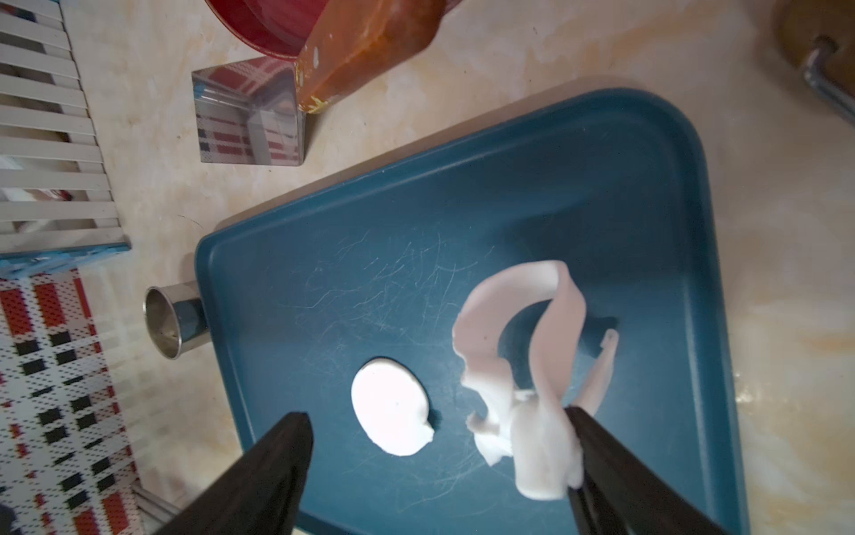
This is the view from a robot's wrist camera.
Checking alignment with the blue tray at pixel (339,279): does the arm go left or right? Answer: Left!
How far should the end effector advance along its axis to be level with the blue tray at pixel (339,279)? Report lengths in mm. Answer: 122 mm ahead.
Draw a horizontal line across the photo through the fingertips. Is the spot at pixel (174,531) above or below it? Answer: The spot at pixel (174,531) appears below the fingertips in the photo.
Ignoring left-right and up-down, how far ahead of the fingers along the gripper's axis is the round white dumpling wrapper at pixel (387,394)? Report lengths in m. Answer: About 0.081 m, forward only.
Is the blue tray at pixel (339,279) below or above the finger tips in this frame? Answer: The blue tray at pixel (339,279) appears above the finger tips in the frame.
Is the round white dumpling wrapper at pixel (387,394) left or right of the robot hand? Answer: For the round white dumpling wrapper at pixel (387,394), it's left.
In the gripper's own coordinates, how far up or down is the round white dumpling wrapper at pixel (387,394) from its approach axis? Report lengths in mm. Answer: The TCP, moving up or down in gripper coordinates to center on the round white dumpling wrapper at pixel (387,394), needs to go 77 mm down.
